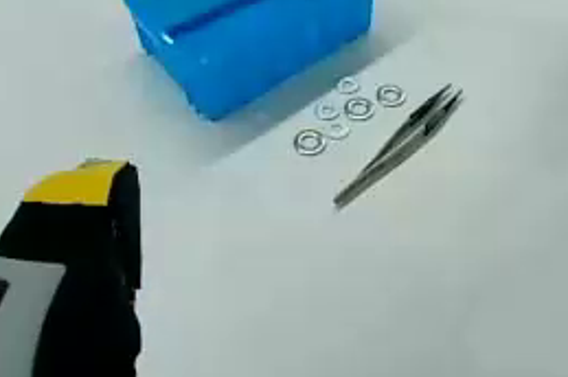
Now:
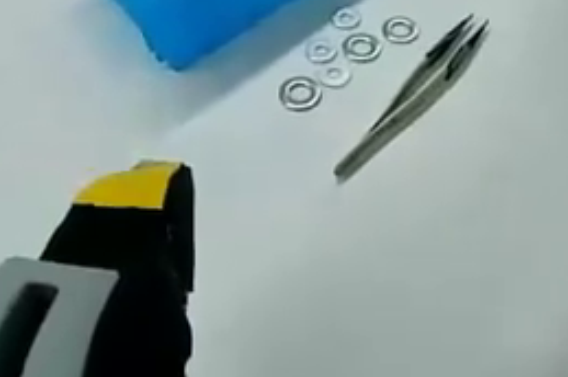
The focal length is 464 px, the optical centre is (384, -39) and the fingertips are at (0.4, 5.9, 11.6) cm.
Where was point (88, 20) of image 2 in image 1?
[131, 76]
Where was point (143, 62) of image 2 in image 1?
[183, 113]
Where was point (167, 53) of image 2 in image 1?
[204, 107]
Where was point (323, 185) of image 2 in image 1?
[324, 213]
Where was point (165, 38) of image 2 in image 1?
[203, 95]
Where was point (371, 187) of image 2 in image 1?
[363, 217]
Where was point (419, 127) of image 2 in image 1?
[401, 171]
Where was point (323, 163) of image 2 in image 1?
[325, 195]
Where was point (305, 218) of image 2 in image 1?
[309, 236]
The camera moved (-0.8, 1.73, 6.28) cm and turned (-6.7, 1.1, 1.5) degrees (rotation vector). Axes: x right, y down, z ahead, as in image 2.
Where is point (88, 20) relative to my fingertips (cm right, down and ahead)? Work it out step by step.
Same point in image 1: (131, 76)
Lens distortion: too large to triangulate
Estimated depth ≈ 23.7 cm
Right of the camera ≈ -17.9 cm
Down from the camera ≈ 3.6 cm
From the fingertips = (right, down, depth) − fingertips = (-17.9, 3.6, 23.7) − (0.4, 5.9, 11.6) = (-18.3, -2.3, 12.1) cm
Between the fingers? no
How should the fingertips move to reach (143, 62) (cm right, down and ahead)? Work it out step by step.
Same point in image 1: (183, 113)
Lens distortion: too large to triangulate
Estimated depth ≈ 21.8 cm
Right of the camera ≈ -12.8 cm
Down from the camera ≈ 5.4 cm
From the fingertips = (right, down, depth) − fingertips = (-12.8, 5.4, 21.8) − (0.4, 5.9, 11.6) = (-13.2, -0.5, 10.2) cm
Between the fingers? no
